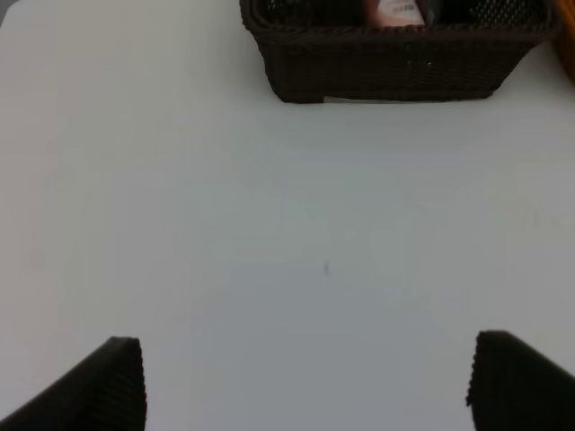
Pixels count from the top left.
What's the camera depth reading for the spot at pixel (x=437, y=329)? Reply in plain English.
The spot at pixel (x=437, y=329) lies at roughly 439 millimetres from the camera.
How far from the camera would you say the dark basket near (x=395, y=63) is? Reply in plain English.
In camera coordinates, the dark basket near (x=395, y=63) has a depth of 524 millimetres.
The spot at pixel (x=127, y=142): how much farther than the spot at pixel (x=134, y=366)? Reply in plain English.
The depth offset of the spot at pixel (x=127, y=142) relative to the spot at pixel (x=134, y=366) is 411 millimetres.
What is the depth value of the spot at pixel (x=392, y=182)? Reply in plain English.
The depth of the spot at pixel (x=392, y=182) is 520 millimetres.
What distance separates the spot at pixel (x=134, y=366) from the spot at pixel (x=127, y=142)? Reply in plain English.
distance from the spot at pixel (x=134, y=366) to the spot at pixel (x=127, y=142) is roughly 442 millimetres
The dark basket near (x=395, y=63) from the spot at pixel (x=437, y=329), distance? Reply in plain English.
Straight-line distance, the dark basket near (x=395, y=63) to the spot at pixel (x=437, y=329): 253 millimetres.
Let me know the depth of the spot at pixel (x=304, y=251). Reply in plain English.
The z-distance from the camera to the spot at pixel (x=304, y=251) is 471 millimetres.
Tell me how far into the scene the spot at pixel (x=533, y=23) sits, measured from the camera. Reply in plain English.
From the viewpoint of this photo, the spot at pixel (x=533, y=23) is 541 millimetres away.
